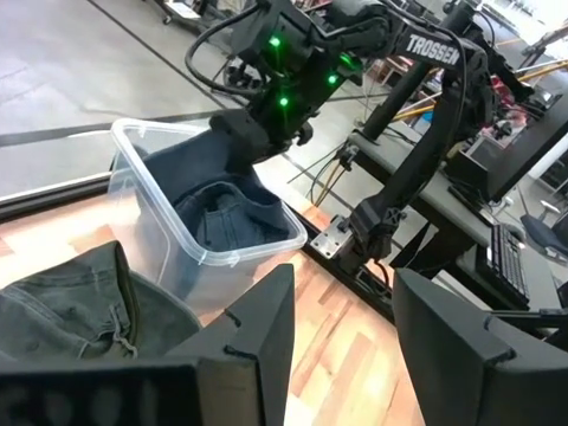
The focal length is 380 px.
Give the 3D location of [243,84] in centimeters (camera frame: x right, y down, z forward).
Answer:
(-4.9, -15.6, 47.3)

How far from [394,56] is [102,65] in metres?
3.02

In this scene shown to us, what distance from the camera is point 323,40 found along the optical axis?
0.40m

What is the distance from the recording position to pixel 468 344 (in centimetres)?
6.3

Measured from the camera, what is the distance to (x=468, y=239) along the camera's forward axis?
958 mm

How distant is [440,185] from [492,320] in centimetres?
112.6

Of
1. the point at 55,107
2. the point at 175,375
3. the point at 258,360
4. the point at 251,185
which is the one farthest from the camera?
the point at 55,107

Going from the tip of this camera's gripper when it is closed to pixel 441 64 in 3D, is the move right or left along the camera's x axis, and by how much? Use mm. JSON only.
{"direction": "right", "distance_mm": 184}

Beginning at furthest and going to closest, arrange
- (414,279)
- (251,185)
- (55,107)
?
1. (55,107)
2. (251,185)
3. (414,279)

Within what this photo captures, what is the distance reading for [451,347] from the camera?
2.73 inches

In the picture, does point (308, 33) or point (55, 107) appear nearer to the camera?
point (308, 33)

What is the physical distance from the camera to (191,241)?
435 mm

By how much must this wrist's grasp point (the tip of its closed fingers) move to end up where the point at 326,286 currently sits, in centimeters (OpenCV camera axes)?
(6.1, 11.8, 60.5)

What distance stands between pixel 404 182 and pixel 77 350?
51.9 cm

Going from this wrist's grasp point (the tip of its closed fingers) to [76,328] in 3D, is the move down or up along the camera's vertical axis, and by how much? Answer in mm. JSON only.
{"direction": "down", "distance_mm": 104}

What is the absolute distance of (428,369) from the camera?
79 millimetres

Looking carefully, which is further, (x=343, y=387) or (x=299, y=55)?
(x=343, y=387)

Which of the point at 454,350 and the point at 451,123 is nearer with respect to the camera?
the point at 454,350

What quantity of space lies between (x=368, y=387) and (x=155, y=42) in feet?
12.96

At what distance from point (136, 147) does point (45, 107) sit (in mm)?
2097

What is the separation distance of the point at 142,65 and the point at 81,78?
693 mm

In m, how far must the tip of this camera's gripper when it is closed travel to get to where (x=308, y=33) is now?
0.35

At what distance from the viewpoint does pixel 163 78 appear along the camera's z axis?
3.26 metres

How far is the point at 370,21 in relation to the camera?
393mm

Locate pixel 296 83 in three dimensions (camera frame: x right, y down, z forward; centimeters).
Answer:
(1.5, -14.6, 43.4)

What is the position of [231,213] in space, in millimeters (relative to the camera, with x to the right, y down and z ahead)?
(-71, 1, 534)

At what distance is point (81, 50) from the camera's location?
9.627 feet
